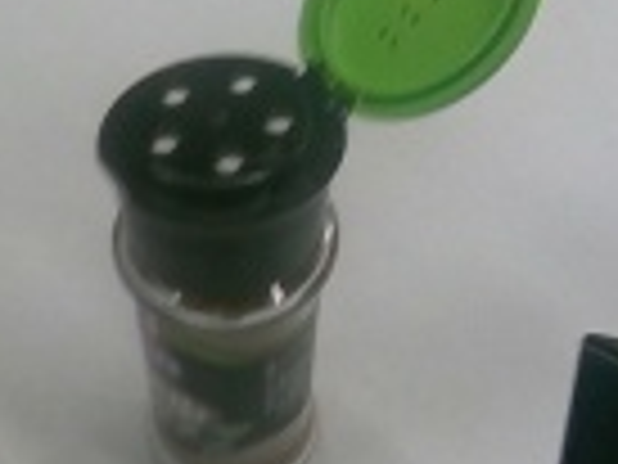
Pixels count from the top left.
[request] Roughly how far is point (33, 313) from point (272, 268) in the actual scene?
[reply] about 121mm
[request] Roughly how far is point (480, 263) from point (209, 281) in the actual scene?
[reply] about 131mm
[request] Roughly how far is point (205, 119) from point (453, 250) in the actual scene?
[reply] about 136mm
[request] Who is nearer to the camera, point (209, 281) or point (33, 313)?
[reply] point (209, 281)
